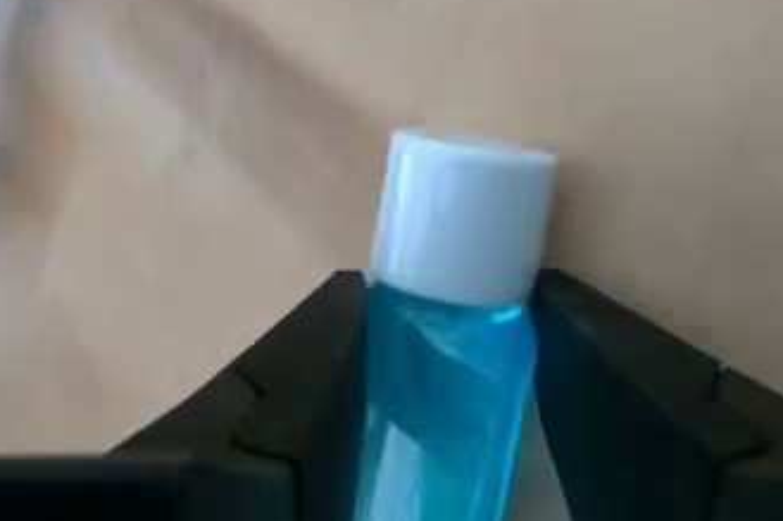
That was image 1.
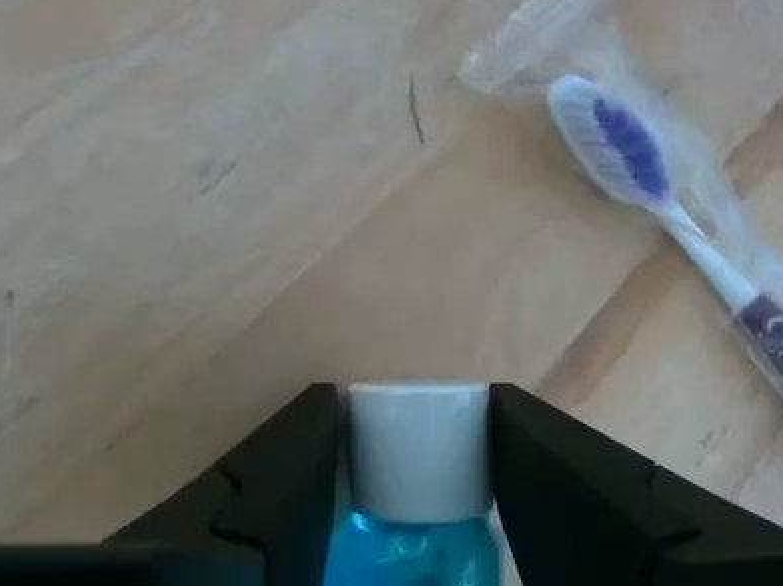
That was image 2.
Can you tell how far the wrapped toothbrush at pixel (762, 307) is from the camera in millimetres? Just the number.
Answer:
128
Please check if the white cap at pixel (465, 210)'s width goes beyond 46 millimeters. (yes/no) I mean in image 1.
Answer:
no
